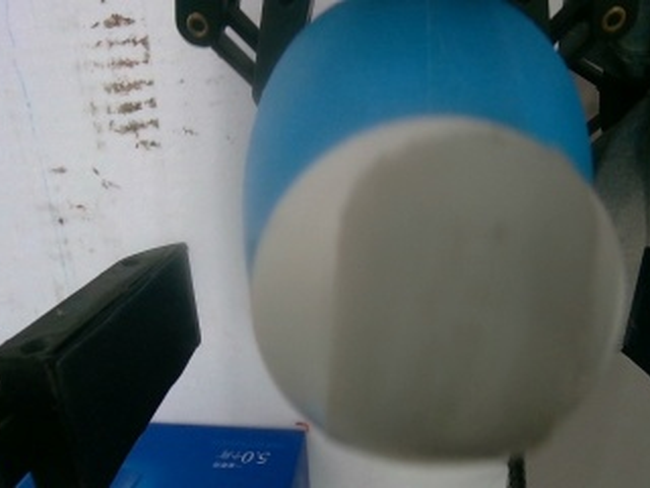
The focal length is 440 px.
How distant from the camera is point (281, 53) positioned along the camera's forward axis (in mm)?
89

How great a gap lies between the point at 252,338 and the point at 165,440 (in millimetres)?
93

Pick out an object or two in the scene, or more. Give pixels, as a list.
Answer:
- white cap [433,295]

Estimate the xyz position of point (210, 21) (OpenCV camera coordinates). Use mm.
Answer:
(-22, -43, 87)

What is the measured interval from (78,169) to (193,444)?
19.0 cm

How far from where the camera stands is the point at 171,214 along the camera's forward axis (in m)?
0.280

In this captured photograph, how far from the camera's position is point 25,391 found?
2.89 inches

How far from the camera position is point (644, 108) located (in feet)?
1.197

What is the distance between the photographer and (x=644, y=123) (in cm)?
36.1

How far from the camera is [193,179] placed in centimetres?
27.1

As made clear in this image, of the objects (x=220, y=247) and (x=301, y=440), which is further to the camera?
(x=301, y=440)

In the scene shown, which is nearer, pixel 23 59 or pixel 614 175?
pixel 23 59

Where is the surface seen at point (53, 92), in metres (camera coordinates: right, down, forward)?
(-0.155, -0.087, 0.268)

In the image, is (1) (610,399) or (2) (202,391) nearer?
(2) (202,391)

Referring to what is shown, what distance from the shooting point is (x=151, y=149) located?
270mm

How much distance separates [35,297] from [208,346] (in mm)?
118

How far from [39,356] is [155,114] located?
0.719 ft

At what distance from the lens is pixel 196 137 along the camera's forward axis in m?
0.264
